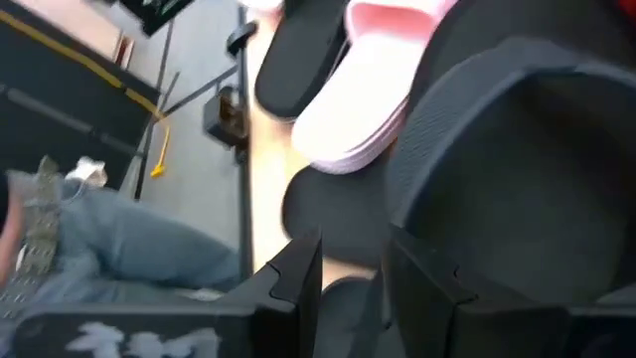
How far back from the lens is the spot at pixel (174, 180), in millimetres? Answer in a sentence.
Measured from the camera, the spot at pixel (174, 180) is 2022 mm away.
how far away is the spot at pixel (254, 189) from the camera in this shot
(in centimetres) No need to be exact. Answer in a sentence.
From the lens, the spot at pixel (254, 189) is about 36 cm away.
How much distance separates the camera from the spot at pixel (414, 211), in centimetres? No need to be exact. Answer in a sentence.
The spot at pixel (414, 211) appears at a camera distance of 12 cm.
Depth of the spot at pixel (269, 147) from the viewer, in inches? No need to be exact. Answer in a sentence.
Measured from the camera, the spot at pixel (269, 147) is 15 in away.
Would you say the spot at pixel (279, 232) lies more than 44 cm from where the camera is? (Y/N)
N.
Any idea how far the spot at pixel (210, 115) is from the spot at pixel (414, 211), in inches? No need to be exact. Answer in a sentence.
The spot at pixel (210, 115) and the spot at pixel (414, 211) sit about 12 in from each other.
